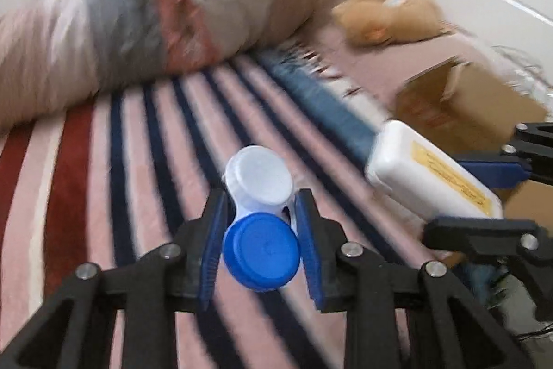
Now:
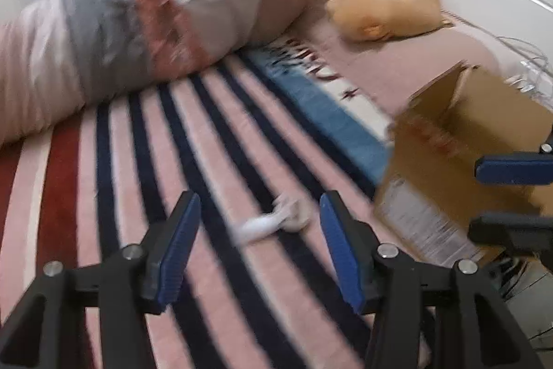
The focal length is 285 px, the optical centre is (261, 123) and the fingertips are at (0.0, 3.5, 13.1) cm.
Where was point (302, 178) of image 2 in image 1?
[307, 162]
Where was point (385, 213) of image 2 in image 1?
[384, 194]
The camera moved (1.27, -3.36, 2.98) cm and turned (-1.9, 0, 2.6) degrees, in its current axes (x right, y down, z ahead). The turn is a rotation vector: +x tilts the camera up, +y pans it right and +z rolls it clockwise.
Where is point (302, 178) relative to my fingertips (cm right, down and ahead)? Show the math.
In image 1: (307, 162)
Lens distortion: small
Without the rotation = (307, 162) rotated by (1.9, 0, -2.6) degrees = (308, 150)
Disparity in y = 150 - 178 = -28 px
Pixels from centre = 150 - 123 = 27 px
Depth = (focal length × move down - pixels from centre × move ahead) / disparity = (285 × (-3.36) - 27 × 2.98) / (-28) = (-957.6 - 80.46) / (-28) = -1038.06 / (-28) = 37.1 cm
Right of the camera ≈ 5.6 cm
Down from the camera ≈ 7.3 cm
Offset = (right, down, depth) - fingertips = (5.6, 7.3, 37.1) - (0.0, 3.5, 13.1) = (5.6, 3.8, 24.0) cm
If I closed now, would that point be between the fingertips? no
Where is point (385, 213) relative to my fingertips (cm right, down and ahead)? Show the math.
In image 1: (384, 194)
Lens distortion: too large to triangulate
Depth by eye ≈ 29.5 cm
Right of the camera ≈ 14.4 cm
Down from the camera ≈ 10.4 cm
Offset = (right, down, depth) - fingertips = (14.4, 10.4, 29.5) - (0.0, 3.5, 13.1) = (14.4, 6.9, 16.4) cm
If I closed now, would that point be between the fingertips? no
